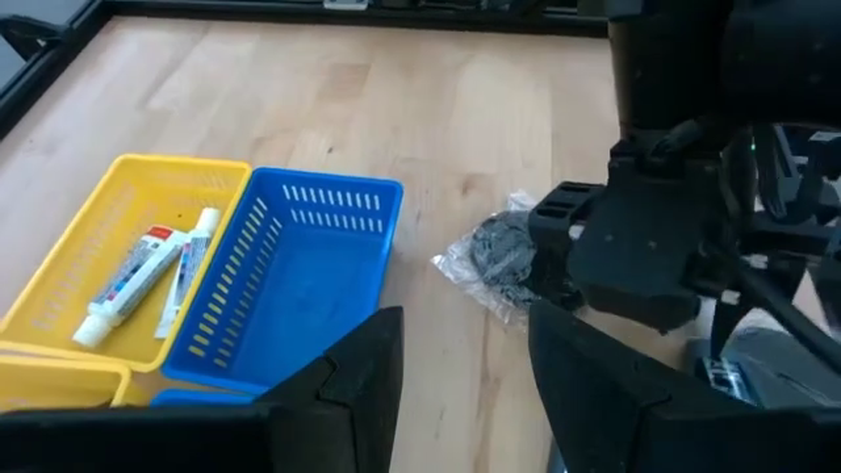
In image terms, the vertical direction the yellow tray at pixel column 155, row 189 must move to reach the blue slatted plastic basket at pixel column 287, row 294 is down.
The sideways direction that takes the gripper away from the blue slatted plastic basket at pixel column 287, row 294 is right.
In image terms, to be aligned with the gripper, the yellow tray at pixel column 155, row 189 must travel to the right.
